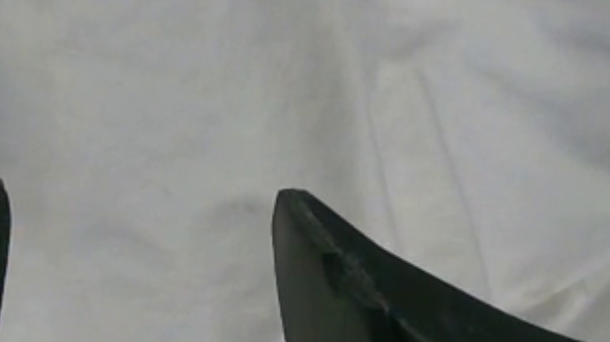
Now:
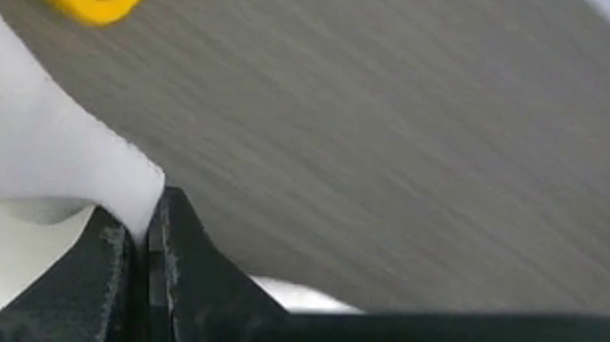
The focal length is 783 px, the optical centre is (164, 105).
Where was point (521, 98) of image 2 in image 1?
out of view
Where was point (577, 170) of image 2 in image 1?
out of view
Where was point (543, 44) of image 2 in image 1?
out of view
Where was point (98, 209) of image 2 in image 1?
on the gripper
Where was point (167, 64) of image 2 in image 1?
out of view
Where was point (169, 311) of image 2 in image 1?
on the gripper
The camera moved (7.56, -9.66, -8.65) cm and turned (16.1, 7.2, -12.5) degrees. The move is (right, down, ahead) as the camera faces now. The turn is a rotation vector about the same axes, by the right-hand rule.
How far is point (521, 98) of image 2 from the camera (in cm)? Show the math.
Same point in image 1: out of view, so can't triangulate
Depth ~ 64.1 cm
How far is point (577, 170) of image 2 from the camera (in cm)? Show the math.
Same point in image 1: out of view, so can't triangulate
Depth ~ 66.2 cm
